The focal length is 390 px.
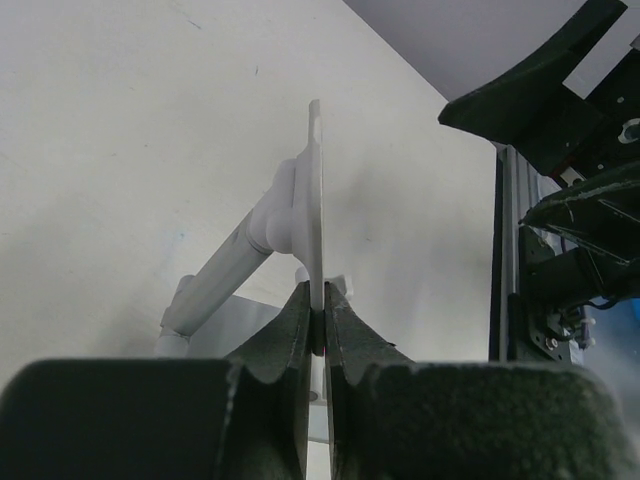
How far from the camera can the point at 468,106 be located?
25.1 centimetres

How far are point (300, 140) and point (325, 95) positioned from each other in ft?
0.31

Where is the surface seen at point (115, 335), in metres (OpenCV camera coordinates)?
(-0.112, 0.048, 0.210)

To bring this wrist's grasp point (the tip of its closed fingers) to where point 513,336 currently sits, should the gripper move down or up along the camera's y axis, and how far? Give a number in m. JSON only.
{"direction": "down", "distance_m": 0.081}

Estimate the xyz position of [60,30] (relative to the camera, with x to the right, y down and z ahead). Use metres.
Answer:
(-0.188, -0.155, 0.278)

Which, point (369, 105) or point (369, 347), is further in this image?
point (369, 105)

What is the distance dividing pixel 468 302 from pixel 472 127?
207mm

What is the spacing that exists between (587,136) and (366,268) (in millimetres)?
187

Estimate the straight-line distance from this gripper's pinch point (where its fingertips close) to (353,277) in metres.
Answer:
0.19

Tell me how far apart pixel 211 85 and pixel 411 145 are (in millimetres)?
260

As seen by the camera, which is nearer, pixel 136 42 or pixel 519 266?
pixel 136 42

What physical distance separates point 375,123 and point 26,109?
34.2 centimetres

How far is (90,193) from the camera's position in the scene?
9.33 inches

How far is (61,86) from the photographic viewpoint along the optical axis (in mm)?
258

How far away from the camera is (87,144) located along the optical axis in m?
0.25

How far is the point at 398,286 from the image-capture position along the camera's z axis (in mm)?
360

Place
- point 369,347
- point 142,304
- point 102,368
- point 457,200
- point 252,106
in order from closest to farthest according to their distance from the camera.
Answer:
point 102,368, point 369,347, point 142,304, point 252,106, point 457,200

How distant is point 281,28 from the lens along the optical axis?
0.45m

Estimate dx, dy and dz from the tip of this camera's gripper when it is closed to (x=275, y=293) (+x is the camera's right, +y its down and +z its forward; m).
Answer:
(-0.032, 0.017, 0.132)

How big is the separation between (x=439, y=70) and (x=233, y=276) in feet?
2.05

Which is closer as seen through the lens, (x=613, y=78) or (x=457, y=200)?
(x=613, y=78)

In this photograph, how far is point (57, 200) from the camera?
8.83 inches

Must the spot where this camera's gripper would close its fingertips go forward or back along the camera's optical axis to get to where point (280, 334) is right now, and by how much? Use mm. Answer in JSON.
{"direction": "back", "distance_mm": 56}

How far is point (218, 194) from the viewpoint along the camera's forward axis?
11.49 inches

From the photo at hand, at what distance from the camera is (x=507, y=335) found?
0.43 meters

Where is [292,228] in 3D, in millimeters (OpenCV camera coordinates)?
(-10, -6, 126)

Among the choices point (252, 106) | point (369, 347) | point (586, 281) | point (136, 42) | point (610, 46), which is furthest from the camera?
point (610, 46)
